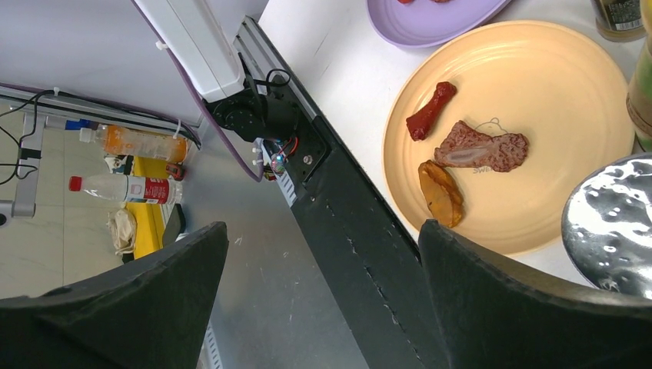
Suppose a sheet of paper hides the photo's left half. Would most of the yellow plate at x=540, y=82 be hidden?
no
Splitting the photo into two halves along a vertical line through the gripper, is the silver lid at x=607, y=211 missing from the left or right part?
left
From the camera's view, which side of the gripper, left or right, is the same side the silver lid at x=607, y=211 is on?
right
